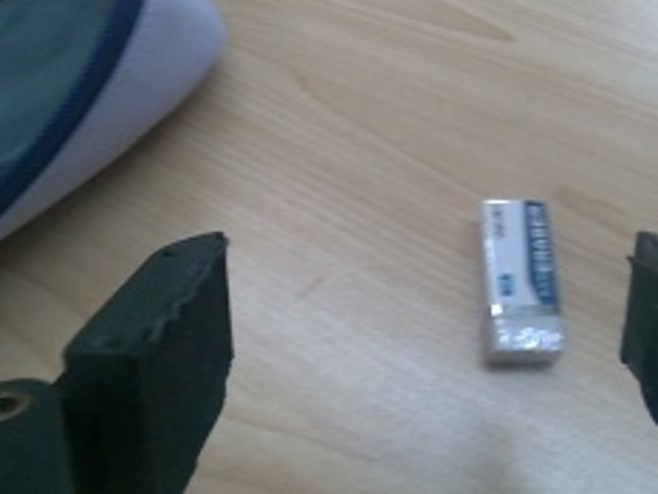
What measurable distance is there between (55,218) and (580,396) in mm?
152

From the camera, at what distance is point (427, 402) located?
0.493 feet

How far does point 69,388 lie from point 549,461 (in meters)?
0.114

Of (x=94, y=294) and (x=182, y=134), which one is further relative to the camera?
(x=182, y=134)

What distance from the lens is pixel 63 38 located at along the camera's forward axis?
20.2 centimetres

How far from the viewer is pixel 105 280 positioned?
0.171 metres

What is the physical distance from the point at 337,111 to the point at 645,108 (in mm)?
99

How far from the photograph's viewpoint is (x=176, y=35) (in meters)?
0.167

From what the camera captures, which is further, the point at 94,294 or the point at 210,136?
the point at 210,136

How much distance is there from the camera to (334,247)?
17.2 cm

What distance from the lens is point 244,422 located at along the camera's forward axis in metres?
0.151

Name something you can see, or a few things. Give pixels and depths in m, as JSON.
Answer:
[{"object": "small white eraser", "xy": [518, 280], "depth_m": 0.152}]

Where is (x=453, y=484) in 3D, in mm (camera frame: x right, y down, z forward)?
(29, 55, 141)

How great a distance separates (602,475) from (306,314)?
0.269ft

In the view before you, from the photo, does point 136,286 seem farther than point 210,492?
No

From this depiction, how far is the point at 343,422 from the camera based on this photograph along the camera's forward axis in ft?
0.490

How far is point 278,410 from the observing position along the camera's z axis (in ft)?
0.498

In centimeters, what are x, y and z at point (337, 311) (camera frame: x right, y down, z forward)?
(0.3, 1.7, 16.3)
